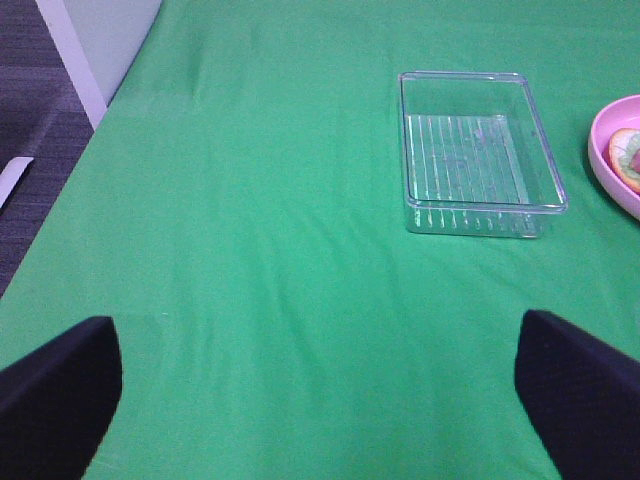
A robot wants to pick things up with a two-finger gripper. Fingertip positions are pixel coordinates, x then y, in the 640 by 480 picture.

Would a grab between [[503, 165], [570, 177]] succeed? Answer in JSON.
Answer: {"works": true}

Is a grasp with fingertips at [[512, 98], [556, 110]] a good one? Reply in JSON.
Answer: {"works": false, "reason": "finger_hits_object"}

